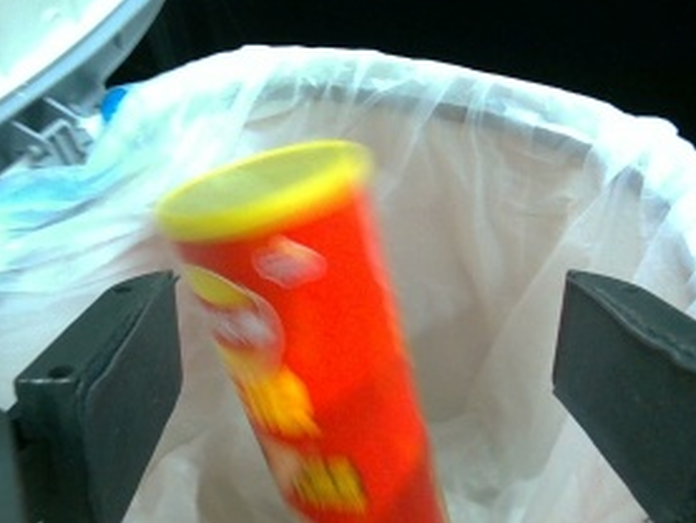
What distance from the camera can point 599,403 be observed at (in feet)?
0.299

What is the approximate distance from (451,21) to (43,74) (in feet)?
1.623

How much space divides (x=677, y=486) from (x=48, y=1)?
19.8 cm

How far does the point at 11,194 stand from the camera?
16.1cm

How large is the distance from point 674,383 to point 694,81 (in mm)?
581

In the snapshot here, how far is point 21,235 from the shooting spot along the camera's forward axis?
0.524 feet

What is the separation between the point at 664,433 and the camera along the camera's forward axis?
0.077 meters

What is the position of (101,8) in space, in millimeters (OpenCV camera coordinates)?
(-86, -88, 185)

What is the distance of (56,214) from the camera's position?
166 millimetres

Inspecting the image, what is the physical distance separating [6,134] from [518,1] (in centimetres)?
51.3

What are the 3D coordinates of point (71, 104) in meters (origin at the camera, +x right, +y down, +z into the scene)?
(-0.098, -0.056, 0.188)

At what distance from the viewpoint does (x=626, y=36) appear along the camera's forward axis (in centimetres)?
53.1

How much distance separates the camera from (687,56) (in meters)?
0.528

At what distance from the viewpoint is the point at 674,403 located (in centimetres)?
7.5

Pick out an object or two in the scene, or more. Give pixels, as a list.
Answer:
- can (320, 378)
